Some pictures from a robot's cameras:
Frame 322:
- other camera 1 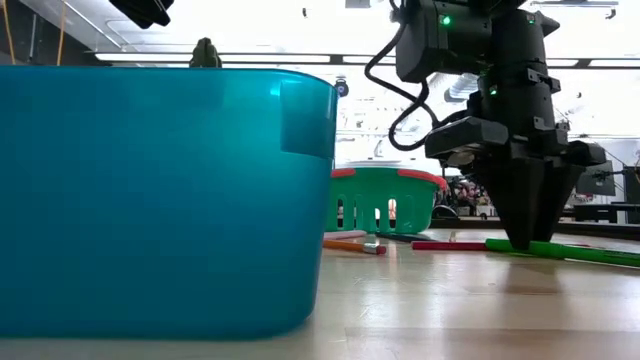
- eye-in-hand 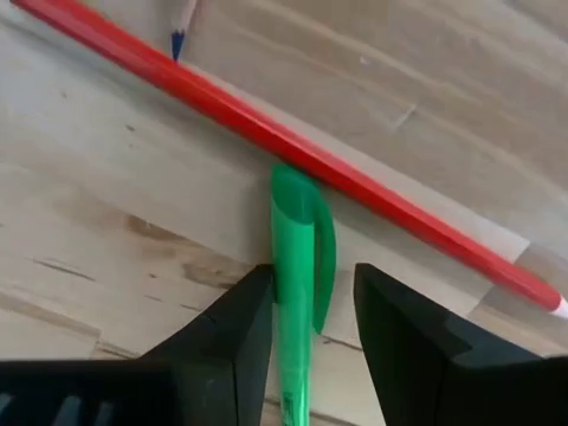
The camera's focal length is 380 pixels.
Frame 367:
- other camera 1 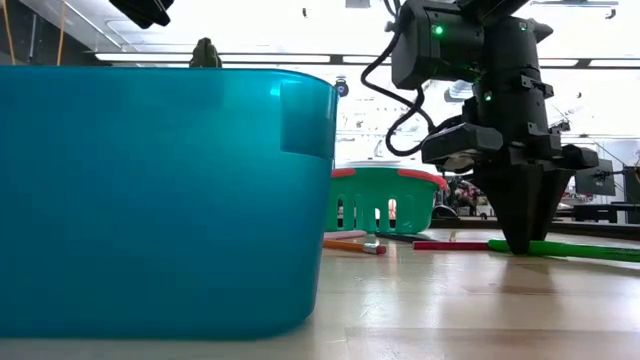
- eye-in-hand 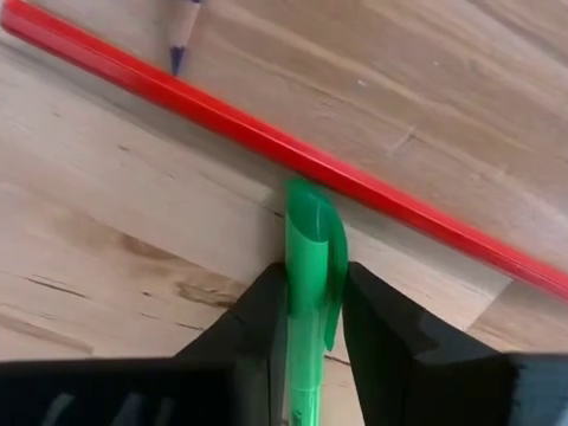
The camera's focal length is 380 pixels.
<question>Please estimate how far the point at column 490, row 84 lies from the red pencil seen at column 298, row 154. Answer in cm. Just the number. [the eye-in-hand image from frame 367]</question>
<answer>4.8</answer>
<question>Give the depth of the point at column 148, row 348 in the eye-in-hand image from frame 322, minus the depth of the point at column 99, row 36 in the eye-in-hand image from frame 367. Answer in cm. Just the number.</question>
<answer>4.2</answer>
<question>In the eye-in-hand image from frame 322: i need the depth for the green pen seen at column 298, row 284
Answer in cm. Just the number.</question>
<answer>11.0</answer>
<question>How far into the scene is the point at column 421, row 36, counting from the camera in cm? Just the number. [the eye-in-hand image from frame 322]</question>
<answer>8.9</answer>
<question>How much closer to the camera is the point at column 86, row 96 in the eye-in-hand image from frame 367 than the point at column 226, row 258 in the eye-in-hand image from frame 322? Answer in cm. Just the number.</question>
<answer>2.3</answer>
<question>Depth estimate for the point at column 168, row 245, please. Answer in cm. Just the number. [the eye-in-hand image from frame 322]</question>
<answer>11.2</answer>
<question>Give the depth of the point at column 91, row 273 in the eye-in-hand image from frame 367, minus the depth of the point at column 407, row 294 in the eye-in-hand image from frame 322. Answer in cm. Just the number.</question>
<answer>2.8</answer>
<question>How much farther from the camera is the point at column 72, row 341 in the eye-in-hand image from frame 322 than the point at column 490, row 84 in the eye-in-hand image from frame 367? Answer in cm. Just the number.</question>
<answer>3.7</answer>
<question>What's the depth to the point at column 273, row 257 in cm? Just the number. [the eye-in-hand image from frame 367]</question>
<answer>10.9</answer>
